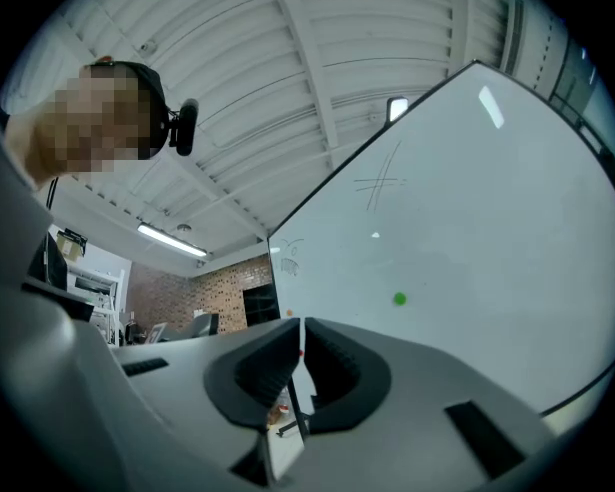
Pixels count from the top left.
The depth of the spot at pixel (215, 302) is 3.01 metres.
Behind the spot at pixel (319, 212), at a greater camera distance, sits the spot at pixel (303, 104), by 0.57 metres.
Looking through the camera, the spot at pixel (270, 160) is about 1.68 metres away.
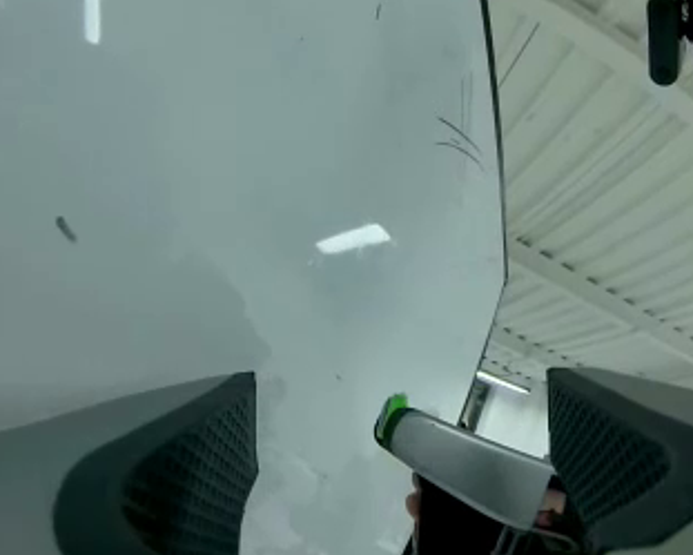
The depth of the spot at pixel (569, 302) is 2.75 metres.
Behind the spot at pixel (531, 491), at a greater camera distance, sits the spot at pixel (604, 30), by 0.77 metres.
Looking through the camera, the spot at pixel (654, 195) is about 1.49 metres away.
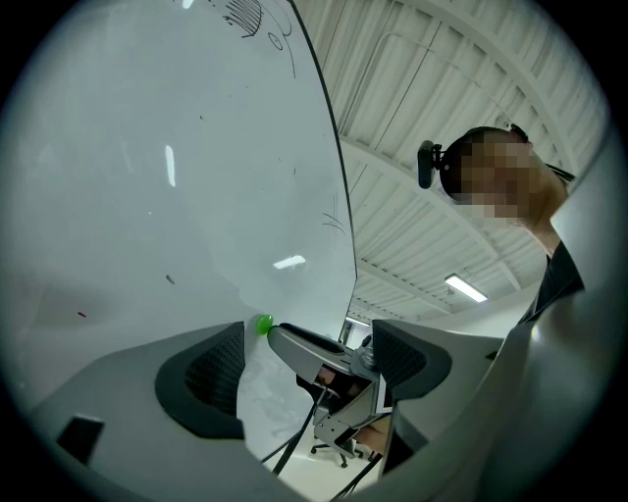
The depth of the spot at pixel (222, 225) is 0.13 metres.
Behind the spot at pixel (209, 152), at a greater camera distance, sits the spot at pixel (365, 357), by 0.03 metres.
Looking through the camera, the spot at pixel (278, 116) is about 0.16 metres away.
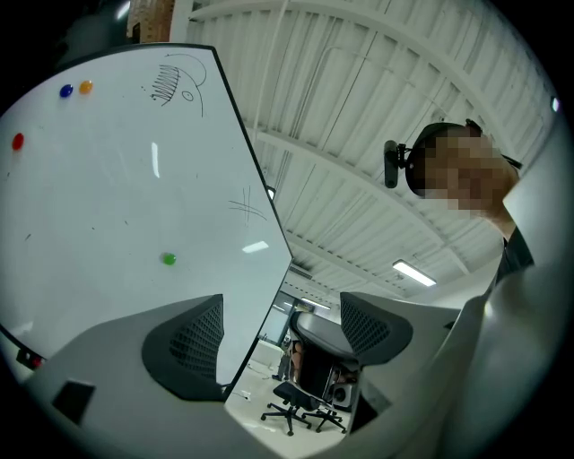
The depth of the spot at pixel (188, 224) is 0.32 metres.
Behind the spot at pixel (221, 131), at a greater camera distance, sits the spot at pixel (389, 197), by 1.01 metres.
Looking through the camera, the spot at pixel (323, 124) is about 1.25 metres away.
